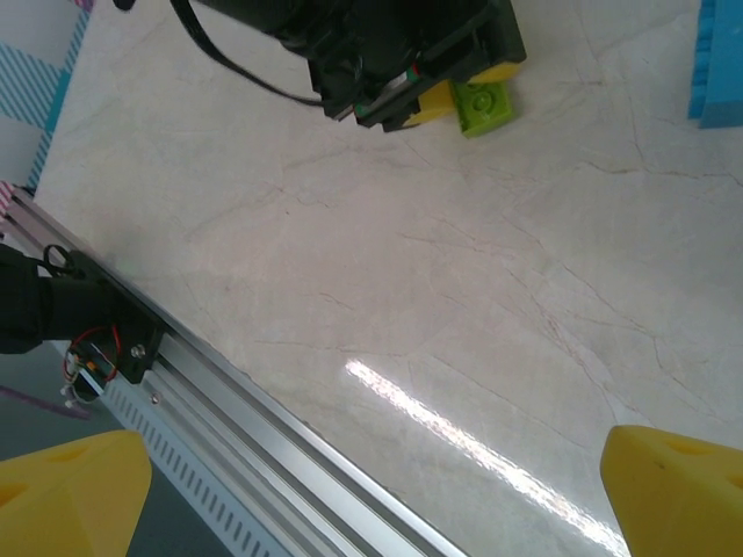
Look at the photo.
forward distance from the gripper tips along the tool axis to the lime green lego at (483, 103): 22 centimetres
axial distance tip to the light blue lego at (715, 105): 15 centimetres
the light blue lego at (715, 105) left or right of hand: Right
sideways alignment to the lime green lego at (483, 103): 7 centimetres right
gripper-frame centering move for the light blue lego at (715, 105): 15 centimetres right; 5 centimetres up
